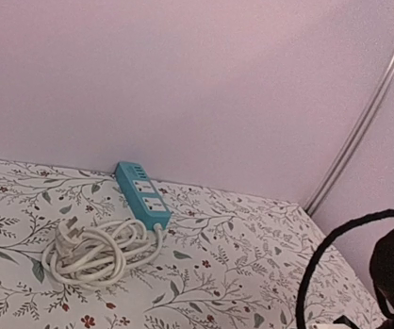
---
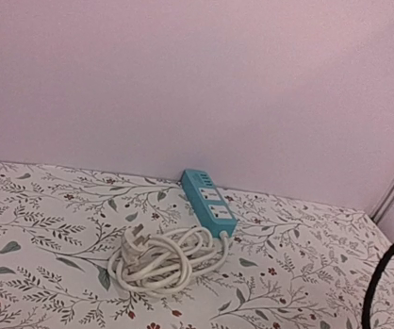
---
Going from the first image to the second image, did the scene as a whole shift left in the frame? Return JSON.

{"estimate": "no"}

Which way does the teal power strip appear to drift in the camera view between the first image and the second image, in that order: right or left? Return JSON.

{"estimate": "right"}

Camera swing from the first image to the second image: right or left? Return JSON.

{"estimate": "left"}

